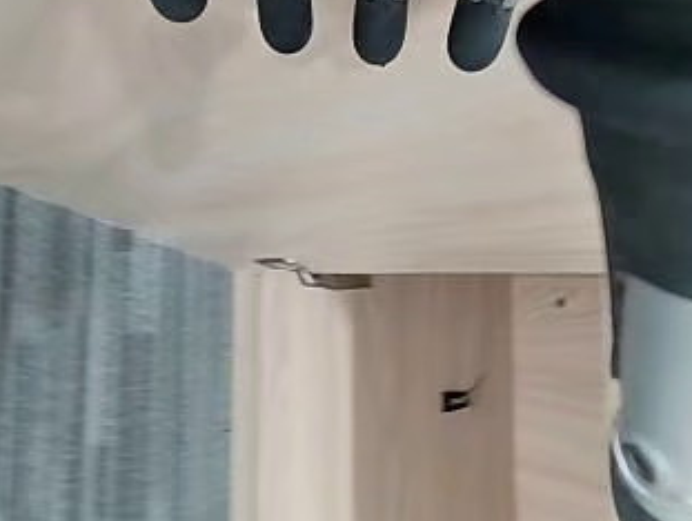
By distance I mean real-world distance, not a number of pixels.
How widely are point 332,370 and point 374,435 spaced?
0.278ft

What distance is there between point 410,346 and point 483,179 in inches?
19.58

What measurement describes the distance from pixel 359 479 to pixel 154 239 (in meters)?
0.311

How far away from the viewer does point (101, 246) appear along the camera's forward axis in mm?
641

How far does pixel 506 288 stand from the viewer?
83.6cm

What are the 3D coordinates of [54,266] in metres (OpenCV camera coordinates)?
(-0.260, 0.004, 0.619)

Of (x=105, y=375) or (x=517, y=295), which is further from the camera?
(x=517, y=295)

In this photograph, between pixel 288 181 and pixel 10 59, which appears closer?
pixel 10 59

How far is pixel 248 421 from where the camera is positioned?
675 mm

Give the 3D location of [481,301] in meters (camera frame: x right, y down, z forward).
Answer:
(0.155, 0.046, 0.809)

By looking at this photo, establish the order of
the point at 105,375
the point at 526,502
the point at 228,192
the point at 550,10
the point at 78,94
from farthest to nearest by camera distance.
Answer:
the point at 526,502, the point at 105,375, the point at 228,192, the point at 78,94, the point at 550,10

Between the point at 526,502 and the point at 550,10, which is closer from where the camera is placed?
the point at 550,10

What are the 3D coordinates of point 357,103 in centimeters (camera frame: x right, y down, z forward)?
(0.4, -5.1, 22.3)

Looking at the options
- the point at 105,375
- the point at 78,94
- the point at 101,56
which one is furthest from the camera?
the point at 105,375

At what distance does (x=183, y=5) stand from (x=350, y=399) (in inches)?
23.21

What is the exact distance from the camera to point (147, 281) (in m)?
0.666

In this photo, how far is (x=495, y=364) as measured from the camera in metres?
0.822

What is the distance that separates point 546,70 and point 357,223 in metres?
0.319

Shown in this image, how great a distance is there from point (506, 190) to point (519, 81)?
0.295ft

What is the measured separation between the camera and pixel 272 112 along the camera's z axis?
0.815 ft

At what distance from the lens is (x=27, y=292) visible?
606 mm

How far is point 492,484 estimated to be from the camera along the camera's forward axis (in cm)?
81.5

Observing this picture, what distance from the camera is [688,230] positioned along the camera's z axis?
0.061 metres
